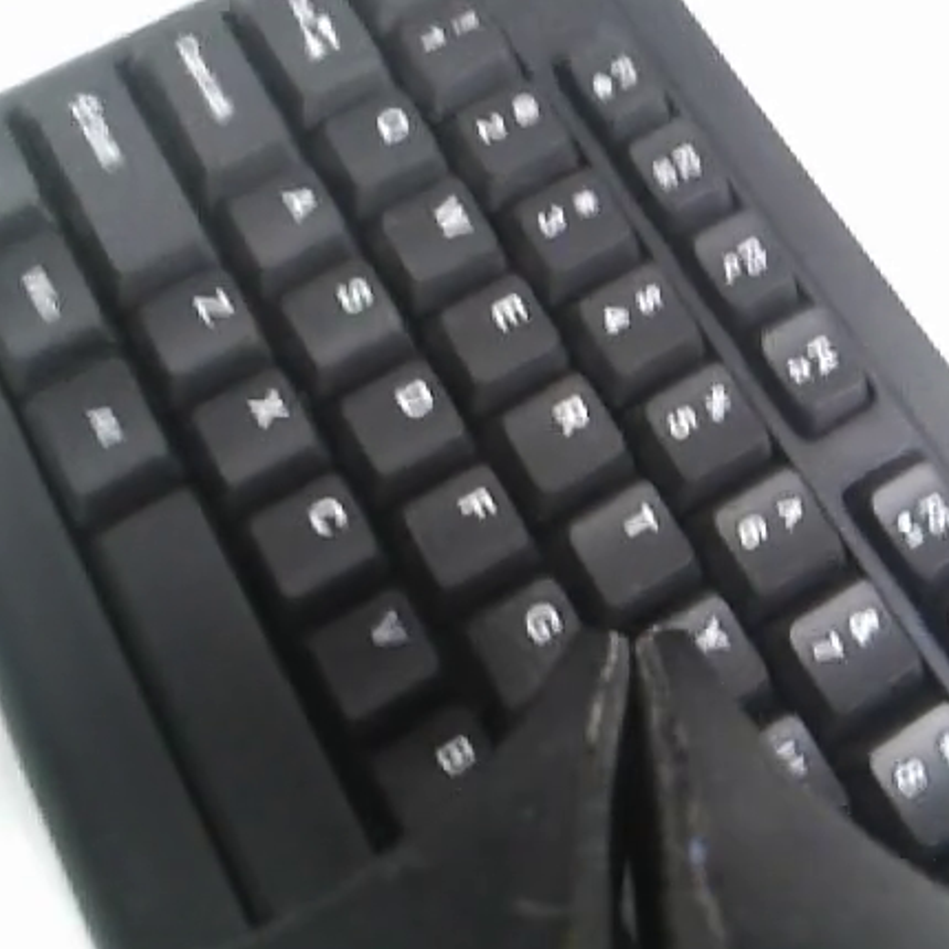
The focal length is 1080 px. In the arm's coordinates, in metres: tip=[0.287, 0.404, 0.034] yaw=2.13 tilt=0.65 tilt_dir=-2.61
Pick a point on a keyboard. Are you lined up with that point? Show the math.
Keyboard: at (389, 329)
Going straight down, the gripper lands at: (618, 769)
Gap right in the picture ≈ -0.035 m
Gap up in the picture ≈ 0.062 m
Picture right, in the arm's axes = (cos(yaw), sin(yaw)) = (cos(2.13), sin(2.13)) = (-0.531, 0.848)
Picture up, in the arm's axes = (-sin(yaw), cos(yaw)) = (-0.848, -0.531)
Move = gap right × picture right + gap up × picture up = -0.035 × (-0.531, 0.848) + 0.062 × (-0.848, -0.531) = (-0.034, -0.063) m
Target = tip + move = (0.287, 0.404) + (-0.034, -0.063) = (0.253, 0.341) m
Length of the move = √((-0.034)² + (-0.063)²) = 0.072 m
Lined up (within 0.02 m)? 0.072 ≥ 0.02, so no
